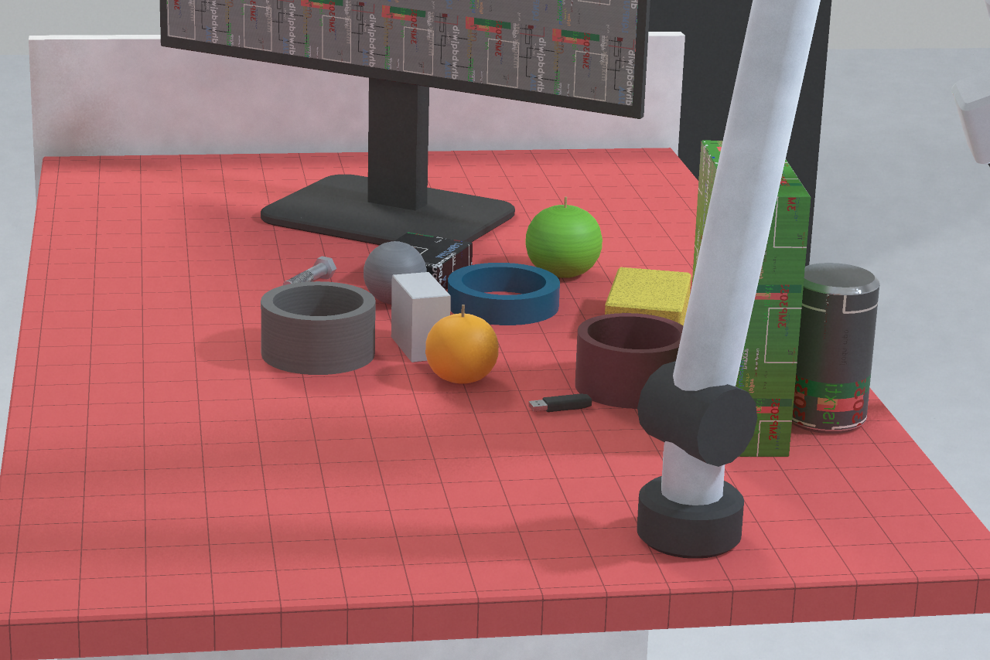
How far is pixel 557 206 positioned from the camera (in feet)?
6.665

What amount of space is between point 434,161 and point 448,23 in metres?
0.315

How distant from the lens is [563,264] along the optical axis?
201.2 cm

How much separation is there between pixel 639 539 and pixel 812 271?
299 mm

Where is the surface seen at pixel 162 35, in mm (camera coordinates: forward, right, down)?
(2251, -343, -304)

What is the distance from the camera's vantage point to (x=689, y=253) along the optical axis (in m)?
2.123

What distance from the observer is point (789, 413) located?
5.429 feet

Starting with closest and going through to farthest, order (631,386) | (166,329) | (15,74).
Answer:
1. (631,386)
2. (166,329)
3. (15,74)

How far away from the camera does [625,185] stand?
2.329 m

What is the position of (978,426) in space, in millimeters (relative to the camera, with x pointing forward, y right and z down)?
(3925, 870, 175)

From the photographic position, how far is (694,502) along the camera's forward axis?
149.8cm

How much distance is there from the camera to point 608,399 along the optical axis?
1.752 m

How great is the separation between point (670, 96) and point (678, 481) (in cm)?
103.9

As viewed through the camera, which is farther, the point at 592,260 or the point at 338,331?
the point at 592,260

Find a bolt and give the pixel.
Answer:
(315, 272)

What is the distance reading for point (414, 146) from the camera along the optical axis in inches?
85.38

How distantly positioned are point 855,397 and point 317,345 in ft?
1.432

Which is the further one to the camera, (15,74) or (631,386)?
(15,74)
